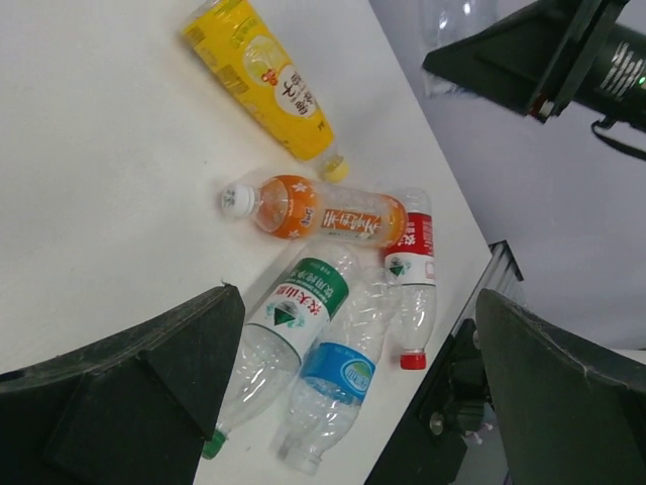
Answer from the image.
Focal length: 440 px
In a Cartesian frame with y pointing up over the image, would subtracting the y of the yellow bottle @ (230, 37) from the y of the orange bottle @ (298, 207) give a negative or positive number? -> Negative.
A scanner reads this picture one horizontal line at a time, beginning with the bottom line. Which of the white cap @ (238, 194) or the yellow bottle @ (230, 37) does it reach first? -> The white cap.
Which direction in the camera image, right or left, would you advise sending the gripper so it ends up nearer the orange bottle @ (298, 207)? -> Left.
